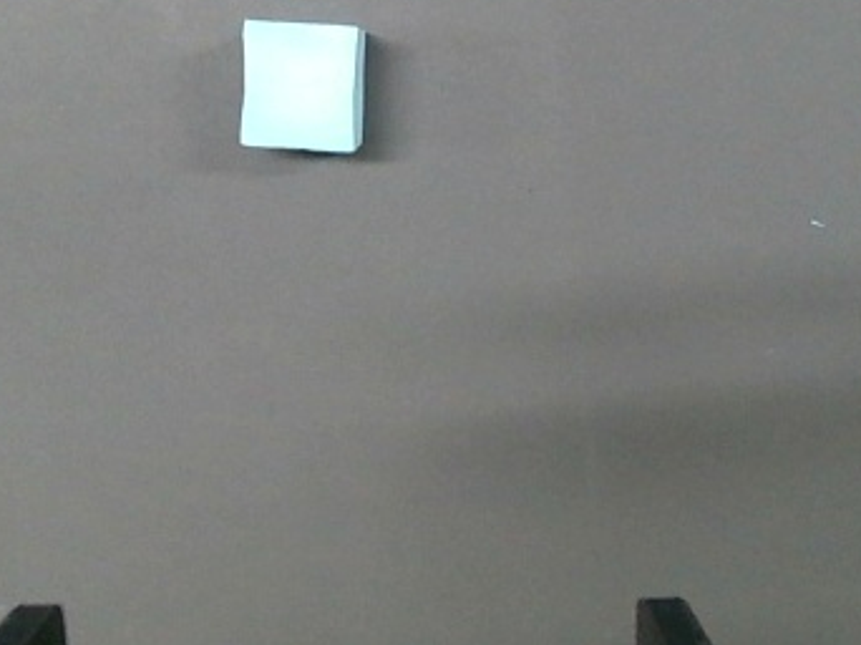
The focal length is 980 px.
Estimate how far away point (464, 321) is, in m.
0.569
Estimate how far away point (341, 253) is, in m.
0.562
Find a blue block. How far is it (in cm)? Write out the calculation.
Pixel: (300, 69)
Endpoints: (300, 148), (304, 23)
Apparent span = √((304 − 300)² + (148 − 23)²) = 125 px
True span ≈ 6.2 cm
Depth = focal length × true span ÷ apparent span = 980 × 6.2 ÷ 125 = 48.6 cm
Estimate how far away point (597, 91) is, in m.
0.539
